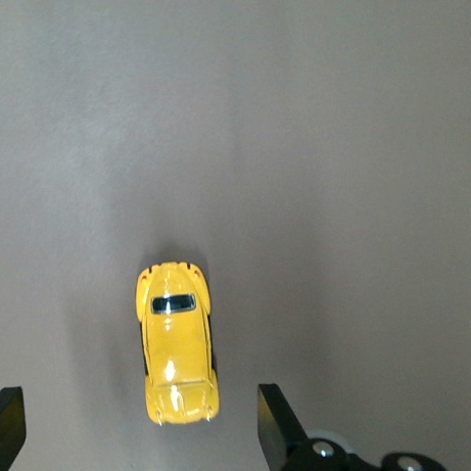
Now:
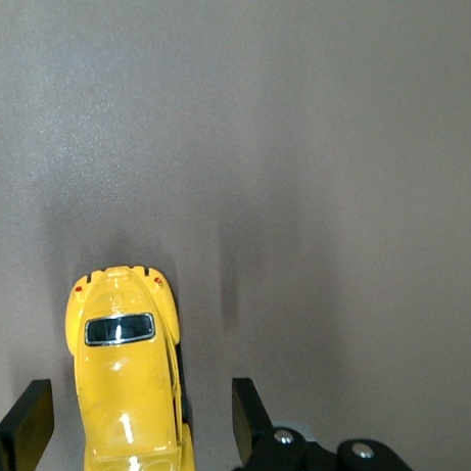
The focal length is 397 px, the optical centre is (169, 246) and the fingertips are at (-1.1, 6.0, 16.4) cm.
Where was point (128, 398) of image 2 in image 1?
[176, 349]
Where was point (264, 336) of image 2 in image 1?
[268, 310]
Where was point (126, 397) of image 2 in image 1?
[175, 348]
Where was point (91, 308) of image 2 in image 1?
[153, 290]
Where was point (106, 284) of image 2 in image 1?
[162, 274]
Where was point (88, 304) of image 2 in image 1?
[151, 288]
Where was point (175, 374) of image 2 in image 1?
[207, 334]
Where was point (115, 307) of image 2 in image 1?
[169, 289]
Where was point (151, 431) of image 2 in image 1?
[191, 371]
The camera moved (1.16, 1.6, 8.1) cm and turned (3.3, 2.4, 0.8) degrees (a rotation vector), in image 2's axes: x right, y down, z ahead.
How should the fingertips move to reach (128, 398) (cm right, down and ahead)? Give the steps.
Match in image 1: (176, 349)
Lens distortion: small
Without the rotation = (176, 349) rotated by (-3.3, -2.4, -0.8) degrees = (161, 374)
Disparity in x = 161 − 128 = 33 px
Pixels from centre = 161 − 169 = -8 px
Depth = (focal length × move right − pixels from centre × move ahead) ÷ disparity = (397 × 1.16 − (-8) × 8.1) ÷ 33 = (460.52 − (-64.8)) ÷ 33 = 525.32 ÷ 33 = 15.9 cm
Right of the camera = (x − centre x) × depth ÷ focal length = (128 − 169) × 15.9 ÷ 397 = -1.6 cm
Down from the camera = (y − centre y) × depth ÷ focal length = (398 − 246) × 15.9 ÷ 397 = 6.1 cm
Offset = (right, down, depth) − fingertips = (-1.6, 6.1, 15.9) − (-1.1, 6.0, 16.4) = (-0.5, 0.1, -0.5) cm
If I closed now, would that point be between the fingertips? yes
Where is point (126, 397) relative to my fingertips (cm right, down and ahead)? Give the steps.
Match in image 1: (175, 348)
Lens distortion: small
Without the rotation = (175, 348) rotated by (-3.3, -2.4, -0.8) degrees = (160, 373)
Disparity in x = 160 − 126 = 34 px
Pixels from centre = 160 − 169 = -9 px
Depth = (focal length × move right − pixels from centre × move ahead) ÷ disparity = (397 × 1.16 − (-9) × 8.1) ÷ 34 = (460.52 − (-72.9)) ÷ 34 = 533.42 ÷ 34 = 15.7 cm
Right of the camera = (x − centre x) × depth ÷ focal length = (126 − 169) × 15.7 ÷ 397 = -1.7 cm
Down from the camera = (y − centre y) × depth ÷ focal length = (397 − 246) × 15.7 ÷ 397 = 6.0 cm
Offset = (right, down, depth) − fingertips = (-1.7, 6.0, 15.7) − (-1.1, 6.0, 16.4) = (-0.6, 0.0, -0.7) cm
If I closed now, would that point be between the fingertips? yes
